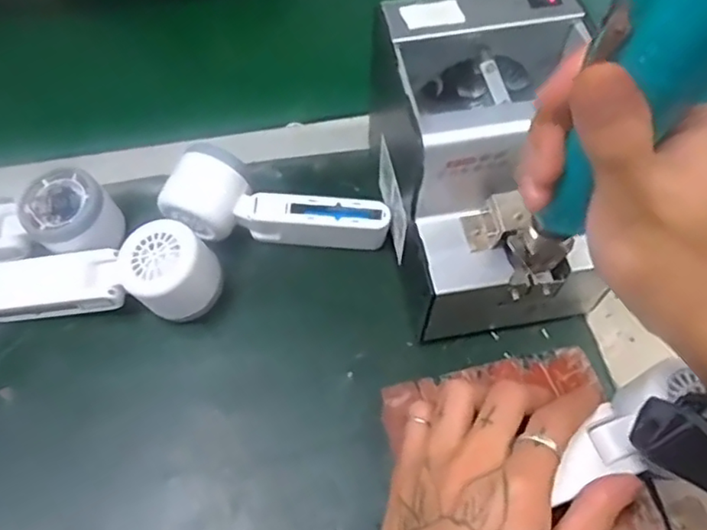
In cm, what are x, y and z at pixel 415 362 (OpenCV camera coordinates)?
(4.2, 6.7, 40.6)

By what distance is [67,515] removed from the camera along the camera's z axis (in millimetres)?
359

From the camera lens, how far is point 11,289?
408 mm

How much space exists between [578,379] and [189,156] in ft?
0.98

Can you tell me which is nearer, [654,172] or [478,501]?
[654,172]

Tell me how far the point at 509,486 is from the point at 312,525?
0.15 m

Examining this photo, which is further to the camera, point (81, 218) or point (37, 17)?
point (37, 17)

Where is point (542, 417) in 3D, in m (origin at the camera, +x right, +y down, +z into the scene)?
(0.095, 0.077, 0.301)

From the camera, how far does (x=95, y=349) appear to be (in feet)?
1.33

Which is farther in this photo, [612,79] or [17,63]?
[17,63]

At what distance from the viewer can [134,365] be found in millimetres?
402

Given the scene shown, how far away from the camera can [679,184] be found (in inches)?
9.21

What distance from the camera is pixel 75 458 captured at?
37.6 centimetres

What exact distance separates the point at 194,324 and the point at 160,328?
0.02 metres

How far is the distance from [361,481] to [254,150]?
0.27m

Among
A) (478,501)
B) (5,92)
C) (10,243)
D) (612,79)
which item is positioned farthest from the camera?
(5,92)

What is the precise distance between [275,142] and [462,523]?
33.7cm

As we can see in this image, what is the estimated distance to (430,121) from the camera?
12.67 inches

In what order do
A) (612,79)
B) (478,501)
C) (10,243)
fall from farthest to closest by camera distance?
(10,243), (478,501), (612,79)

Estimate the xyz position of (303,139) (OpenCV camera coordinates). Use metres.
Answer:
(-0.043, -0.108, 0.502)

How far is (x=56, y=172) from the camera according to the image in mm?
421

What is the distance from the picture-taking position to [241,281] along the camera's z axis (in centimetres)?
43.4
